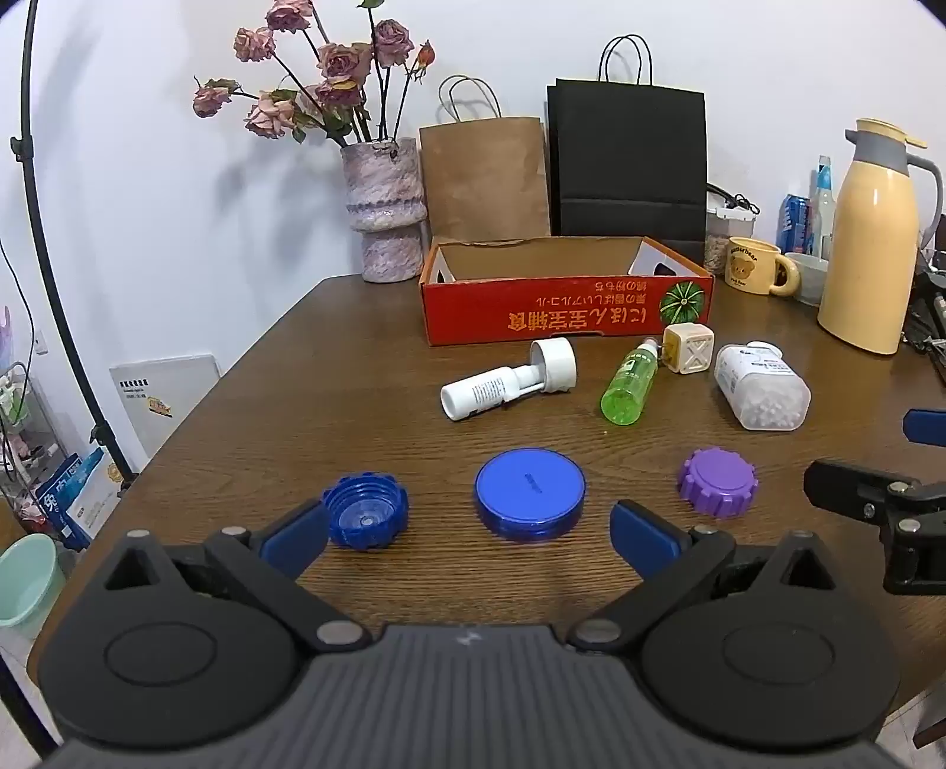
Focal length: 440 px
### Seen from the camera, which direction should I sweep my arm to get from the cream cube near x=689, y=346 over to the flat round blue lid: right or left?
left

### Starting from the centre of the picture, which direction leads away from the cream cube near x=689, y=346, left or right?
left

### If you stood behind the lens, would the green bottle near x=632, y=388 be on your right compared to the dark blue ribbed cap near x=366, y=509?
yes

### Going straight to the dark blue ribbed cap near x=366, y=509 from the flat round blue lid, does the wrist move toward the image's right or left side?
left

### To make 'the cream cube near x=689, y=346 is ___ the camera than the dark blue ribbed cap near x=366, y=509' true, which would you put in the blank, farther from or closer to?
farther from

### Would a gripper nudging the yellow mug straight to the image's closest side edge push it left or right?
right

